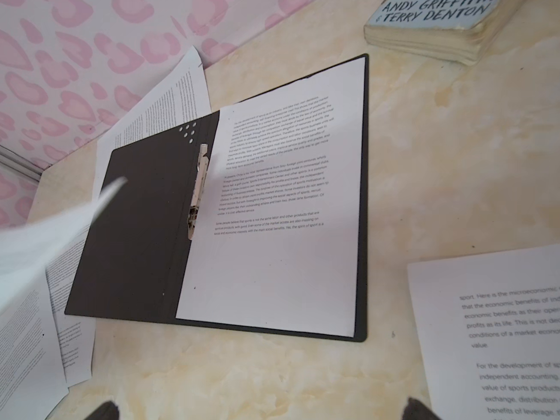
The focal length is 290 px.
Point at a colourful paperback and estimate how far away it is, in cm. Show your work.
Pixel: (437, 21)
Opposite edges: (364, 30), (500, 30)
Span in the image = 500 - 364 = 136 px
Real span: about 12.7 cm
Distance = focal length * real span / span in the image = 290 * 12.7 / 136 = 27.1 cm
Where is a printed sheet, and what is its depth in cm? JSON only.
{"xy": [276, 244], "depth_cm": 31.1}
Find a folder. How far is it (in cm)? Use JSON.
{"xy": [135, 244], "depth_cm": 44.5}
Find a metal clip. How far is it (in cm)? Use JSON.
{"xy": [199, 190], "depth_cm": 37.2}
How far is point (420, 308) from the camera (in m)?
0.23
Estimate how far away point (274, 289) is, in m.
0.29
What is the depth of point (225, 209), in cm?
36.6
